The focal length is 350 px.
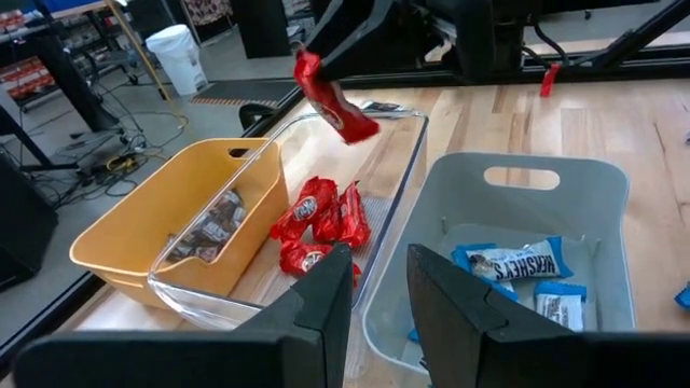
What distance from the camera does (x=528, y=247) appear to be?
279 millimetres

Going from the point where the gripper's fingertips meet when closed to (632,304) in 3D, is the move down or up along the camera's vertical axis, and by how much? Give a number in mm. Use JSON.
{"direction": "down", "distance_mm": 41}

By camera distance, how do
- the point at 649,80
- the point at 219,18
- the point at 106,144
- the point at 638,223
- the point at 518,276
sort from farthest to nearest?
the point at 219,18 → the point at 106,144 → the point at 649,80 → the point at 638,223 → the point at 518,276

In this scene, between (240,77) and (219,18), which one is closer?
(240,77)

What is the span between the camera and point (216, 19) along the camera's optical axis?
552.2cm

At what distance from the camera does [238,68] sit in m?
4.258

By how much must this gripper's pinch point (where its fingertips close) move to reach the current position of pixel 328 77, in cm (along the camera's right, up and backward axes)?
(-2.5, 10.7, -14.6)

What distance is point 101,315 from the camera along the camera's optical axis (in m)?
0.356

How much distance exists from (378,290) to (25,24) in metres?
3.504

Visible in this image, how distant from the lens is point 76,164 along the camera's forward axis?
108.99 inches

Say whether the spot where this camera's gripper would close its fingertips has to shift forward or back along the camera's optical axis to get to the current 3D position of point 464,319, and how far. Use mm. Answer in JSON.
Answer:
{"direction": "back", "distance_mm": 44}

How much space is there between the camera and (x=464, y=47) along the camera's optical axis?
8.40 inches

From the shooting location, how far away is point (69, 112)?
3.752 meters

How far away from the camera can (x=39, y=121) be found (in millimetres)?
3698

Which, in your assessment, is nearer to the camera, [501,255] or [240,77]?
[501,255]

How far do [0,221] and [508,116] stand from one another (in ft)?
8.068

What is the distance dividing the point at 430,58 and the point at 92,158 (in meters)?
3.229

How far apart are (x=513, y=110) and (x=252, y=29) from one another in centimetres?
438.0

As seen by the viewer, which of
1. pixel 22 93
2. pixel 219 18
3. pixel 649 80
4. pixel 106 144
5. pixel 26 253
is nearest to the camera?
pixel 649 80

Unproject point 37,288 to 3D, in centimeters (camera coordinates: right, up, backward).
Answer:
(-161.1, -47.3, -179.1)

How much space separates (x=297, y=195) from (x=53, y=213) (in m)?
2.665

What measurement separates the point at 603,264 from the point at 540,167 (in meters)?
0.084

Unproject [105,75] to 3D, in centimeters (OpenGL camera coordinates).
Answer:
(-333.2, 166.1, -474.1)

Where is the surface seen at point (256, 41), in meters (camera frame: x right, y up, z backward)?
(-1.132, 1.915, -4.279)

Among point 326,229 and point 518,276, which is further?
point 326,229

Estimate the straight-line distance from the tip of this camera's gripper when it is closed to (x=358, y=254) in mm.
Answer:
234

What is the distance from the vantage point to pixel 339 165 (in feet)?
1.580
